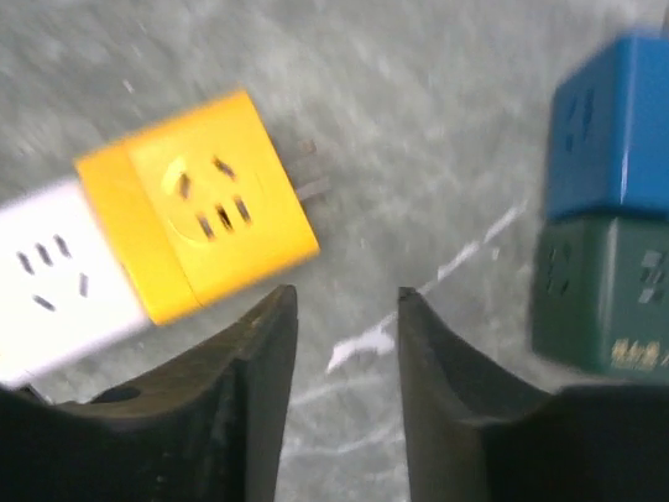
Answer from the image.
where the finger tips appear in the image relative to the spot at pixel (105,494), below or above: Above.
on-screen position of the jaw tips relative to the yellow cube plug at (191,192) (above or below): Below.
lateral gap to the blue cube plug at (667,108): 105 millimeters right.
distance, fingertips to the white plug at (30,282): 107 millimeters.
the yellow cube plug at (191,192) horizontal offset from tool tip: 50 millimeters left.
